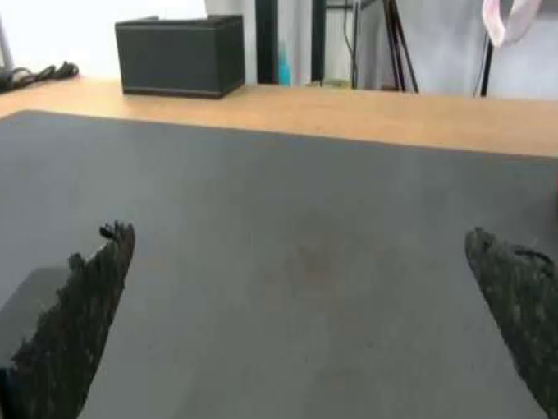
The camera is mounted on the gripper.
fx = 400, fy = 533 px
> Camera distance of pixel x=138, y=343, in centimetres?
24.1 centimetres
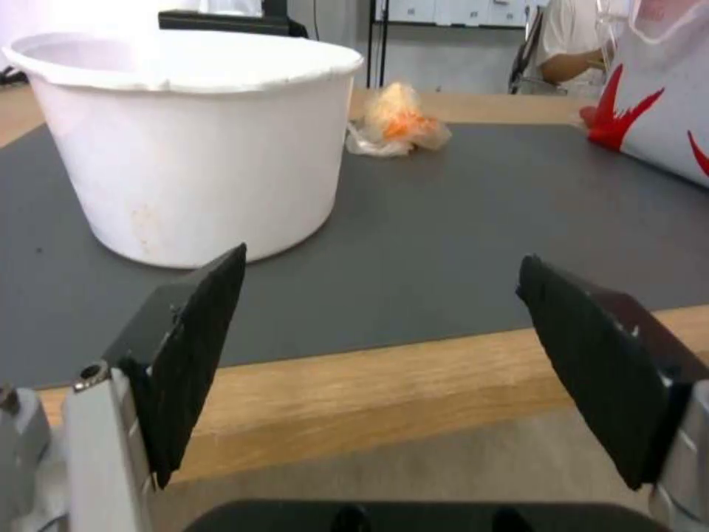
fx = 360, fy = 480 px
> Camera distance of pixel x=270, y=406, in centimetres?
16.5 centimetres
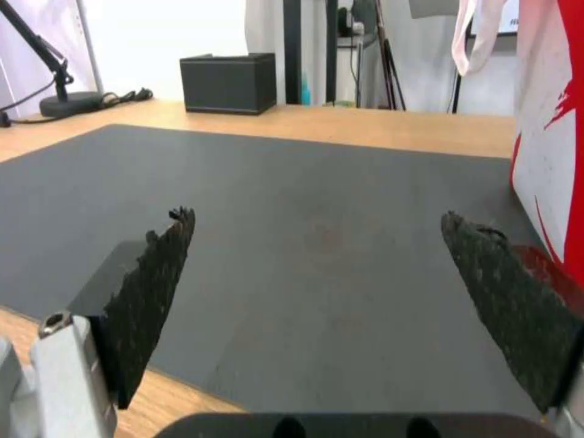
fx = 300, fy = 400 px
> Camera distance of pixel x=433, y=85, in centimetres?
262.9 centimetres
